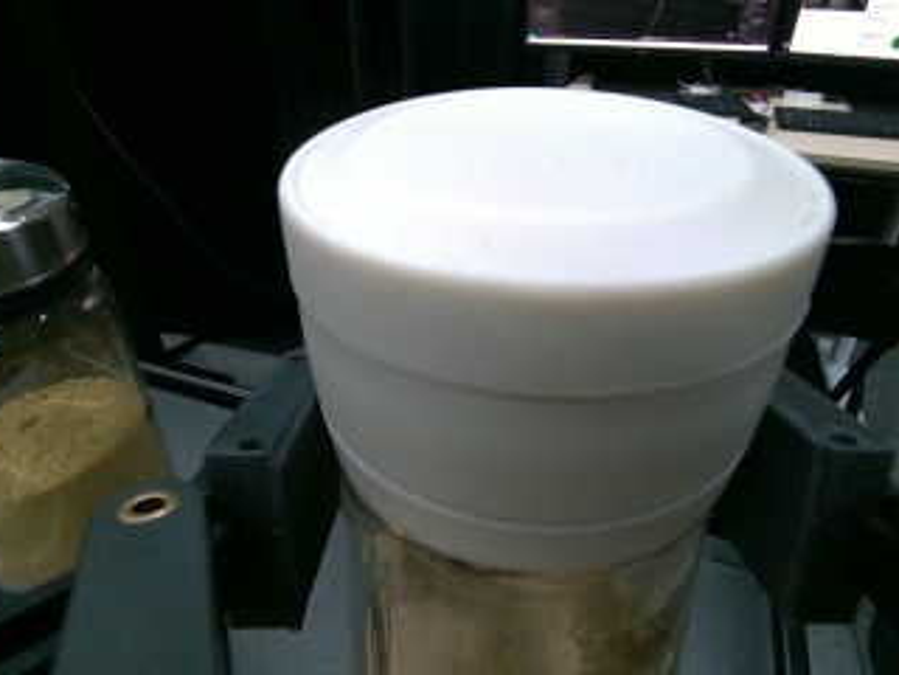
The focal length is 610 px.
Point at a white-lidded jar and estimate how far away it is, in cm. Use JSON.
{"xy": [557, 243], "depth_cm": 5.3}
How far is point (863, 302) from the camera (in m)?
1.086
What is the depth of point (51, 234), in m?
0.132
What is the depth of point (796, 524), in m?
0.072
